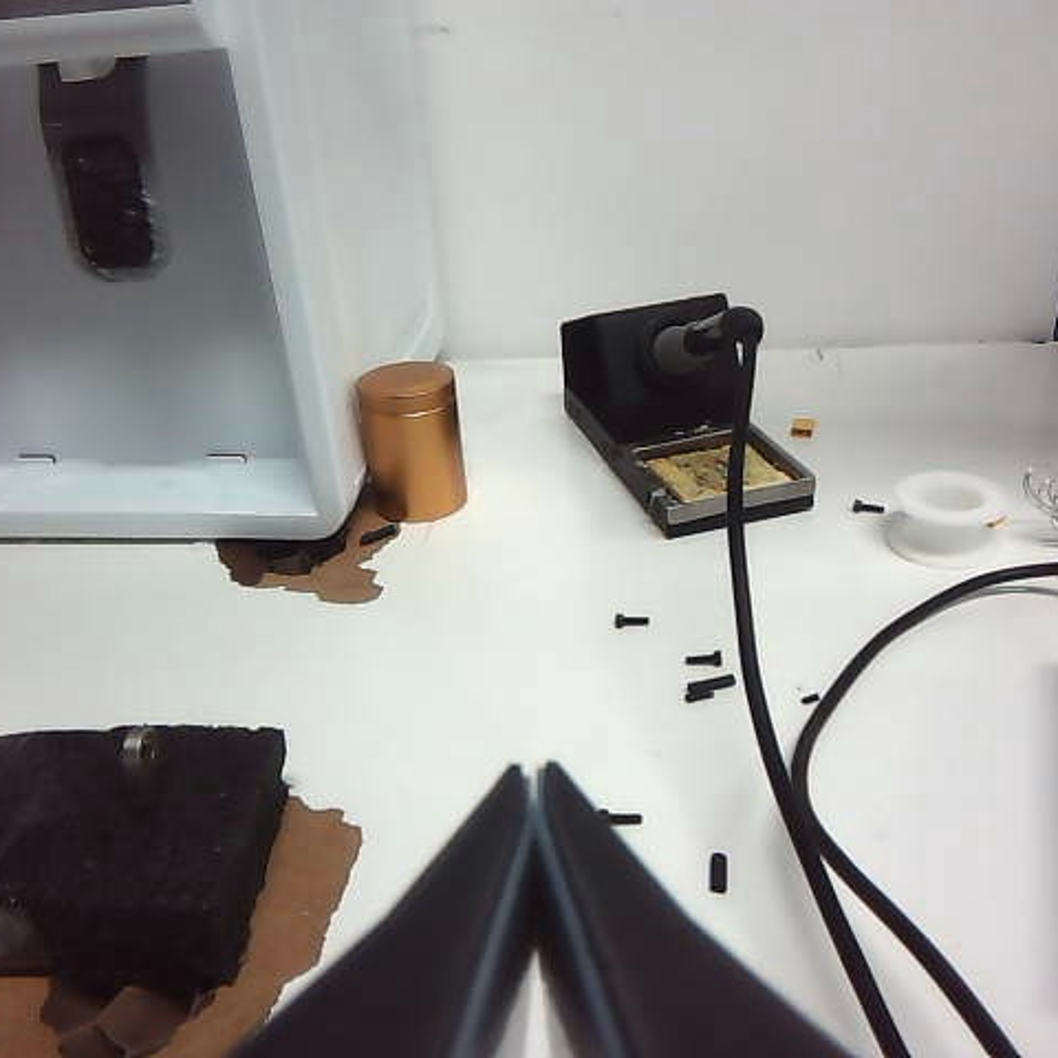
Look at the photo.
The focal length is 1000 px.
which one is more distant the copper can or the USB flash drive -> copper can
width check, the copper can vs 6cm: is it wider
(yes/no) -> No
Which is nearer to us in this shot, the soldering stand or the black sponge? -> black sponge
